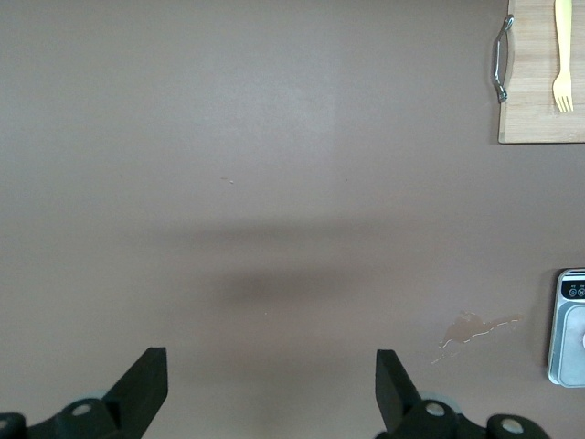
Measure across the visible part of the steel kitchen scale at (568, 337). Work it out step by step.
True size ≈ 19.8 cm
Opposite edges: (566, 270), (566, 387)
Size in pixels = 387 − 270 = 117 px
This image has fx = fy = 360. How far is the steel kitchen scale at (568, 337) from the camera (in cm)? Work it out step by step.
Distance = focal length × true size ÷ size in pixels = 360 × 19.8 ÷ 117 = 60.9 cm
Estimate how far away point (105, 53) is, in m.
0.491
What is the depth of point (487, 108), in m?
0.522
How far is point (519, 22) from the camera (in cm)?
49.6
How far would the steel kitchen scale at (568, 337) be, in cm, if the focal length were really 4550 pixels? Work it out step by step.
Distance = focal length × true size ÷ size in pixels = 4550 × 19.8 ÷ 117 = 770.0 cm
